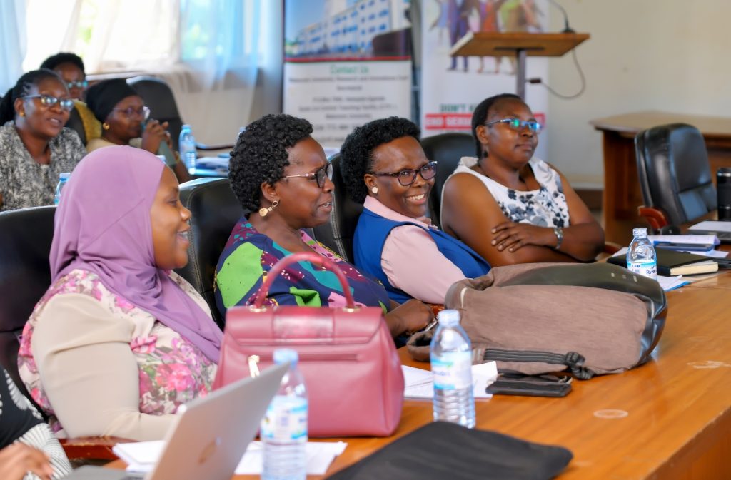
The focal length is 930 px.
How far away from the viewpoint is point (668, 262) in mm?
2740

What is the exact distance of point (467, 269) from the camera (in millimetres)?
2775

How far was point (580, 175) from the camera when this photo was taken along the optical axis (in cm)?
771

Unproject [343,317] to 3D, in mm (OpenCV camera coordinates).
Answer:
(-34, 120, 1448)

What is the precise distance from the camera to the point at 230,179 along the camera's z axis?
7.79ft

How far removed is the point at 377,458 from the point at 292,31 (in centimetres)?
579

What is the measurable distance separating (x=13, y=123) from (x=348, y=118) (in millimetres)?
3016

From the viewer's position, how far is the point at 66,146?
14.2 ft

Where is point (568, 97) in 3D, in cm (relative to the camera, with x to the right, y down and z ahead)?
(167, -117, 765)

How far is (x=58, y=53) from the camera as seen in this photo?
506cm

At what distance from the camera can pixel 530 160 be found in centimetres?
347

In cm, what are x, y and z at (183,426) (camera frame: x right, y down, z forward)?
(-21, 21, 106)

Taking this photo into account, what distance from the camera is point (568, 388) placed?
1.70 metres

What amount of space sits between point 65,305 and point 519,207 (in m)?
1.92

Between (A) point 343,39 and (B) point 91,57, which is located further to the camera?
(A) point 343,39

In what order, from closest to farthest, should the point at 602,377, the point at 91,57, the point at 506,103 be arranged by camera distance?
the point at 602,377, the point at 506,103, the point at 91,57

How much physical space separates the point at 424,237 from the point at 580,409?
1138 millimetres

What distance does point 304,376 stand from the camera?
4.75 feet

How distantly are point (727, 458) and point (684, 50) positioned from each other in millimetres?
6161

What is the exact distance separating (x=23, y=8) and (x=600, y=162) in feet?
15.2

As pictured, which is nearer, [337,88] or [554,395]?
[554,395]

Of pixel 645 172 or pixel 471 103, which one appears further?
pixel 471 103

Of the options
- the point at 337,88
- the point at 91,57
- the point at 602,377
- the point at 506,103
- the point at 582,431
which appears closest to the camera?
the point at 582,431
